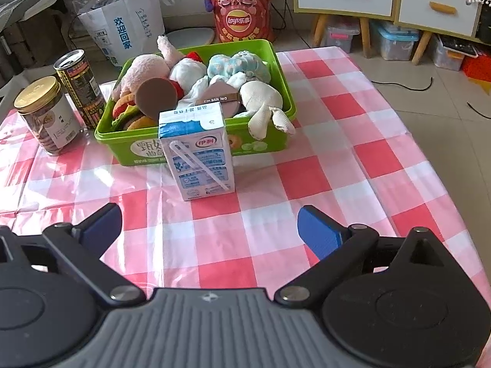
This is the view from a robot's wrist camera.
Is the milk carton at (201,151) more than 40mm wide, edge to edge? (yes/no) Yes
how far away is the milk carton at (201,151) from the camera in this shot Looks like 28.2cm.
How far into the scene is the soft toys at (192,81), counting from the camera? It's about 38.2cm away.
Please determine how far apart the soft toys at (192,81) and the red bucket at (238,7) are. Looks like 80.6cm.
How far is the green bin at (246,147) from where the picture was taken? 36.3cm or so.
